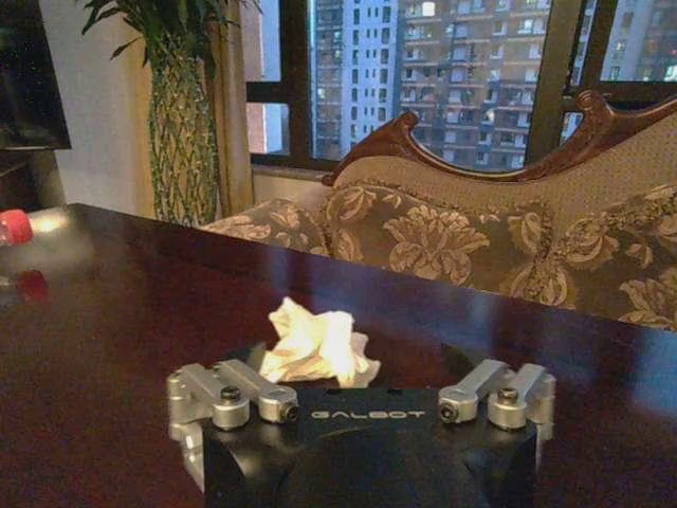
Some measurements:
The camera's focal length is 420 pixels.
Kindly provide the distance between point (77, 84) and point (527, 118). In centimetres, please.
221 centimetres.
How far apart, point to point, are point (246, 171) and point (478, 24)? In centimetres, please.
146 centimetres.
how far away is point (246, 171) from the camera in this shot
In centimetres, please.
253 centimetres.
delta depth point (296, 98) vs point (478, 24)? In centimetres, please.
52 centimetres.
I need to know which of point (77, 84) and point (128, 166) is farther from the camera.
Point (128, 166).
Along the viewing direction, how far away is point (527, 118)? In centimetres, please.
195 centimetres.
Checking: how far is point (309, 57) from my camera right now? In centimetres, please.
232 centimetres.
